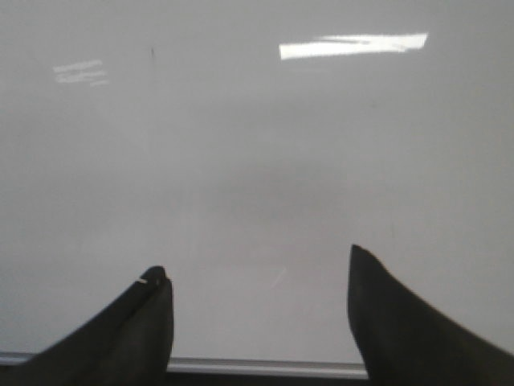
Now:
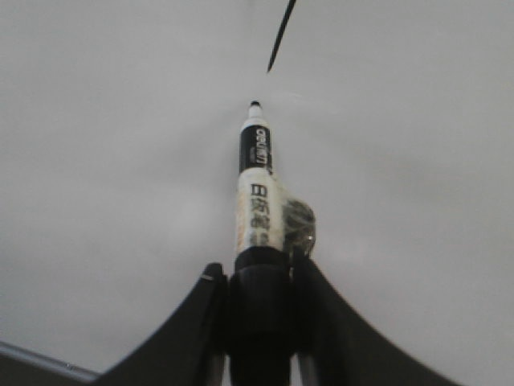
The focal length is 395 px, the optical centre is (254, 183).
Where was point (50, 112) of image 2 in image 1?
[46, 146]
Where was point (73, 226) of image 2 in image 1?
[65, 224]
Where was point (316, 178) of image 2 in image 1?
[209, 148]
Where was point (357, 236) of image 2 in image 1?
[241, 178]
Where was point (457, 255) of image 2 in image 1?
[296, 175]
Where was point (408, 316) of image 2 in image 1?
[285, 225]
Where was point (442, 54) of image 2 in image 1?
[250, 66]
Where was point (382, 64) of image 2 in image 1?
[225, 77]
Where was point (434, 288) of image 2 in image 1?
[292, 200]
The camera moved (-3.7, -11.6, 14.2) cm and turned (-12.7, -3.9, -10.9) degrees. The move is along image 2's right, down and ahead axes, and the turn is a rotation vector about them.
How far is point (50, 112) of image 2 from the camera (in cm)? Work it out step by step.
Same point in image 1: (46, 146)
Lens distortion: small
Without the rotation = (46, 146) rotated by (12.7, 3.9, 10.9) degrees = (88, 19)
Shift in y = 19 - 112 = -93 px
Pixels from centre = 19 - 183 = -164 px
Depth = (focal length × move down - pixels from centre × move ahead) / shift = (395 × (-11.6) - (-164) × 14.2) / (-93) = (-4582 - (-2328.8)) / (-93) = -2253.2 / (-93) = 24.2 cm
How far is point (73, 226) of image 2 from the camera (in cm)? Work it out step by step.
Same point in image 1: (65, 224)
Lens distortion: small
Without the rotation = (65, 224) rotated by (12.7, 3.9, 10.9) degrees = (99, 103)
Shift in y = 103 - 226 = -123 px
Pixels from centre = 103 - 183 = -80 px
Depth = (focal length × move down - pixels from centre × move ahead) / shift = (395 × (-11.6) - (-80) × 14.2) / (-123) = (-4582 - (-1136)) / (-123) = -3446 / (-123) = 28.0 cm
